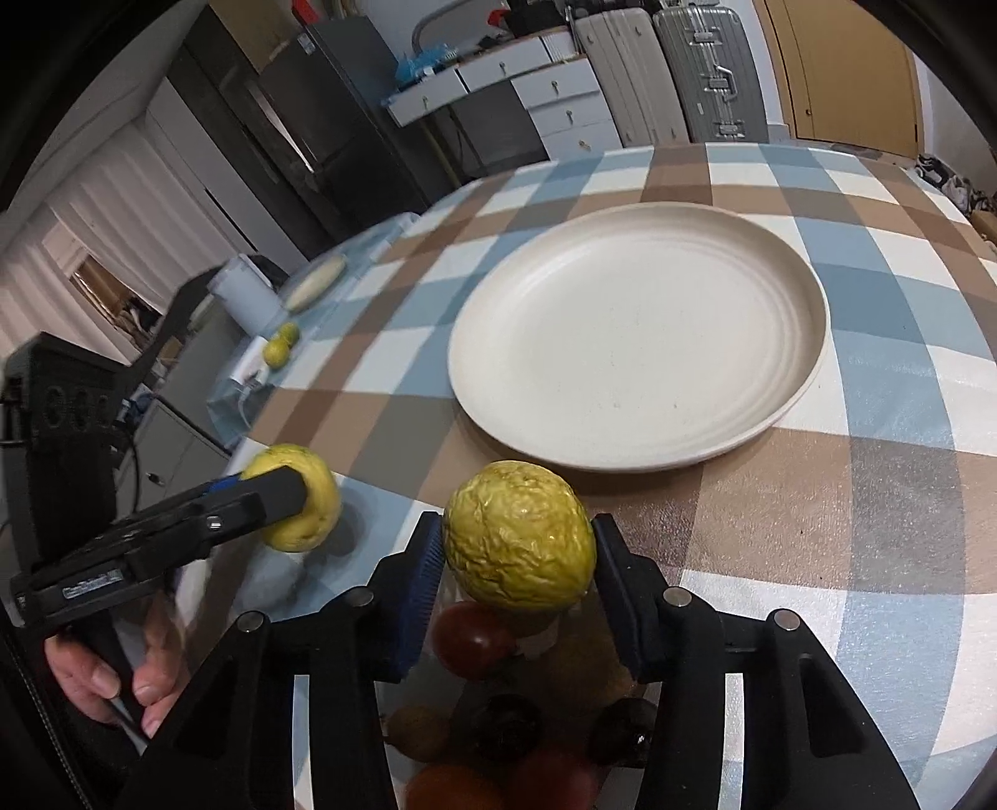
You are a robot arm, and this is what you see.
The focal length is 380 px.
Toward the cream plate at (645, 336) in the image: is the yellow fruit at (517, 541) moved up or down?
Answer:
up
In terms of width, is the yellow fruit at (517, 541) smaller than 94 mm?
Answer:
Yes
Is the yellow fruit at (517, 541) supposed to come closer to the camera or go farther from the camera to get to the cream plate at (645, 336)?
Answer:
farther
